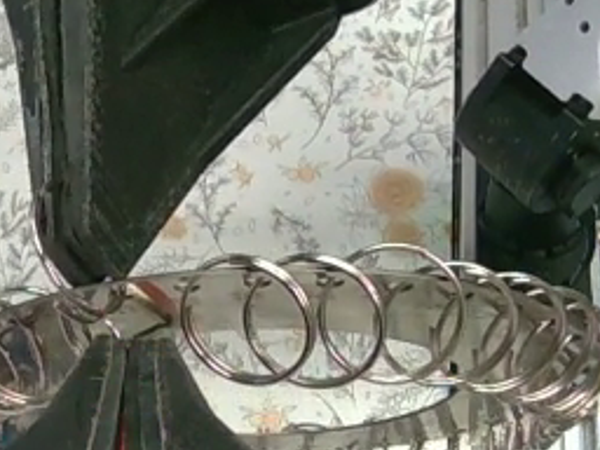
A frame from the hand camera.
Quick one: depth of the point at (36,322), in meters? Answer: The camera is 0.159 meters from the point at (36,322).
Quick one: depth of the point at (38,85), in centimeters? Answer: The depth is 14.7 centimeters.
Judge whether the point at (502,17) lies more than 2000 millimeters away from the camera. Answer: No.
